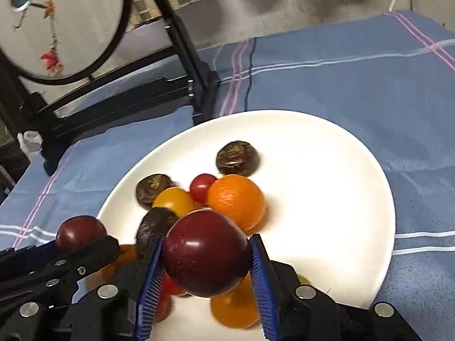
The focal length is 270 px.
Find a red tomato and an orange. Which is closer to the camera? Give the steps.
Red tomato: pixel (199, 188), depth ~ 23.5 cm
Orange: pixel (233, 196), depth ~ 19.1 cm
Compare the depths: 19.1 < 23.5
Closer to the camera: orange
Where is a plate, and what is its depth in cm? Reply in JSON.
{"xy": [330, 211], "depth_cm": 19.1}
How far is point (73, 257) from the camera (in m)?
0.140
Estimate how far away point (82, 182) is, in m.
0.386
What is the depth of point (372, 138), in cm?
23.1
